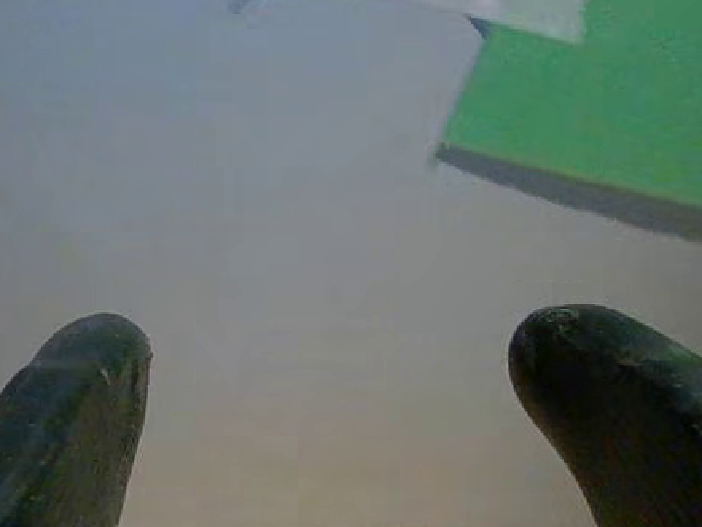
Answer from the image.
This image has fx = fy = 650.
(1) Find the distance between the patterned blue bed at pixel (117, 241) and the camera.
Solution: not in frame
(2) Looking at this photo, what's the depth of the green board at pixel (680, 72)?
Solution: around 20.3 inches
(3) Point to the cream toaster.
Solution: not found
